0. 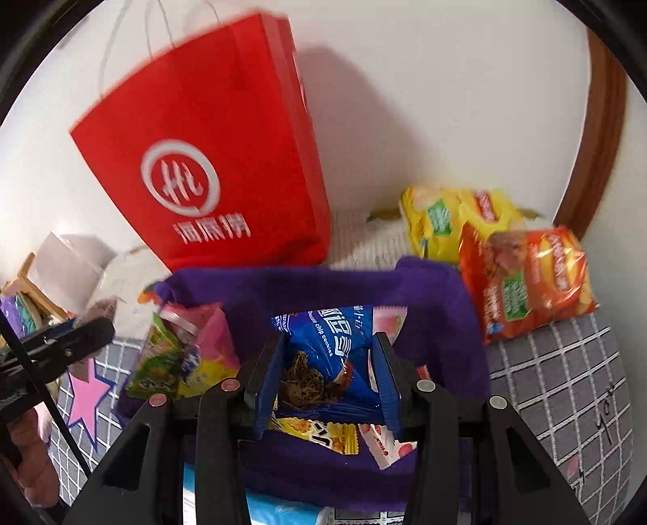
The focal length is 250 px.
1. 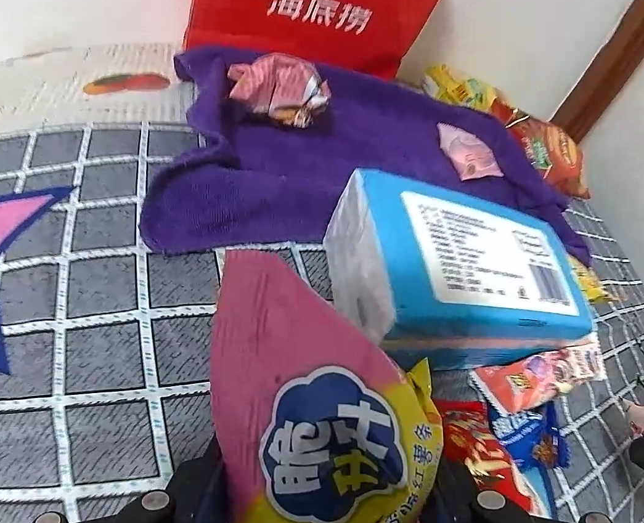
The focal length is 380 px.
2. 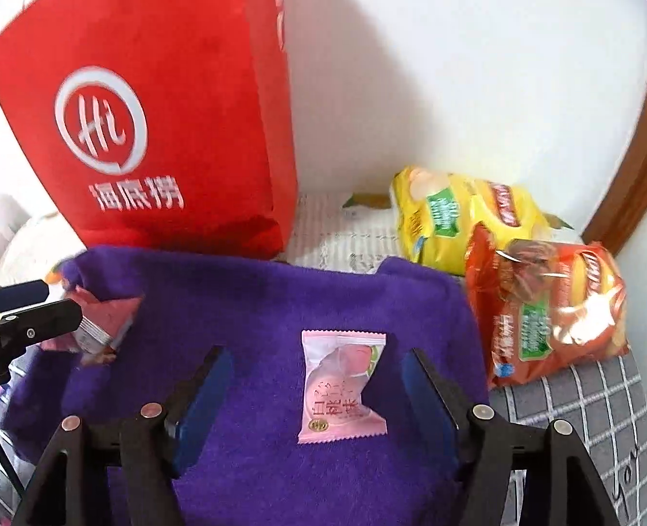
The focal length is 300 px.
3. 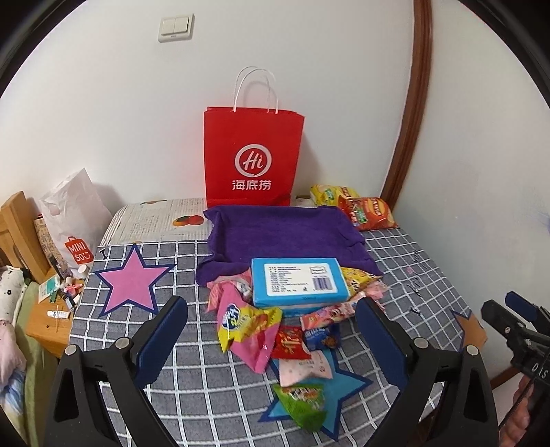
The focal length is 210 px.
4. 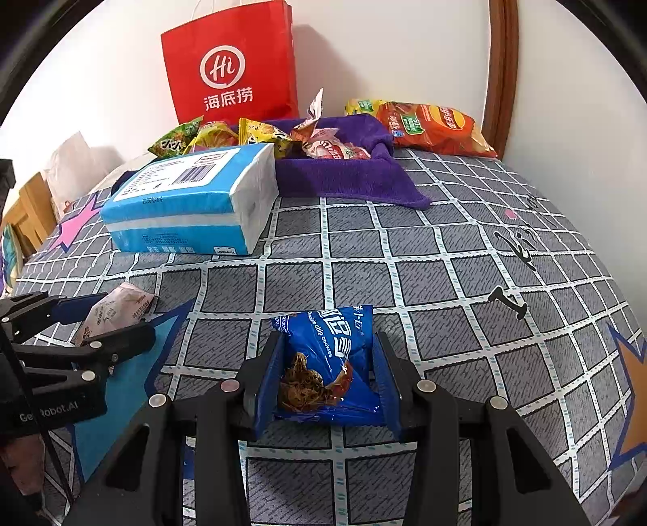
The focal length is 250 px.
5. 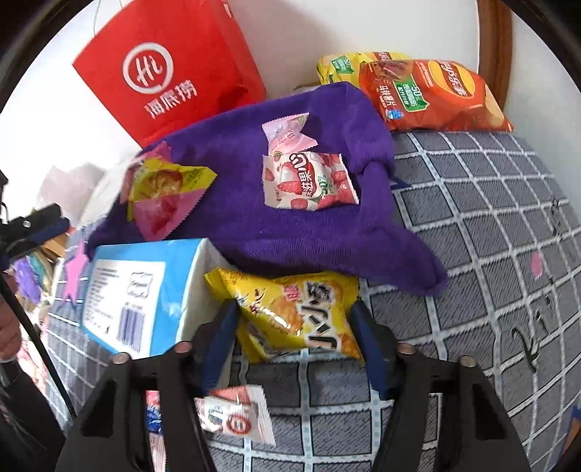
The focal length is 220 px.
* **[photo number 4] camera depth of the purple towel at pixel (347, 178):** 214 mm
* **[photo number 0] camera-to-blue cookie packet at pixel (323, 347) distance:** 111 mm
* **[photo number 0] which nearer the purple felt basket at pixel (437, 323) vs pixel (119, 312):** the purple felt basket at pixel (437, 323)
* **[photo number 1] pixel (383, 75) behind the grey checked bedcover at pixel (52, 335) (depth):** 244 mm
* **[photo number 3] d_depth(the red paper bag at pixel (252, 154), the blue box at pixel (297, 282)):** 129 mm
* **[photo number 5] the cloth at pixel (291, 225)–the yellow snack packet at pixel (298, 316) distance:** 92 mm
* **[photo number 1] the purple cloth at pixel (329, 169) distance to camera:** 279 mm
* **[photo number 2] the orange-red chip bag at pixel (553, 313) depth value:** 169 mm
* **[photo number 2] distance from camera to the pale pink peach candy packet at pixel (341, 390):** 168 mm
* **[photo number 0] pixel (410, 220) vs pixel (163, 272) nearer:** pixel (410, 220)
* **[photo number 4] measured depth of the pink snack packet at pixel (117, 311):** 122 mm
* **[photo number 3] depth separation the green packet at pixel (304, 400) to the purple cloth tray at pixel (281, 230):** 328 mm
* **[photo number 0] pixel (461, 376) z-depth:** 168 mm
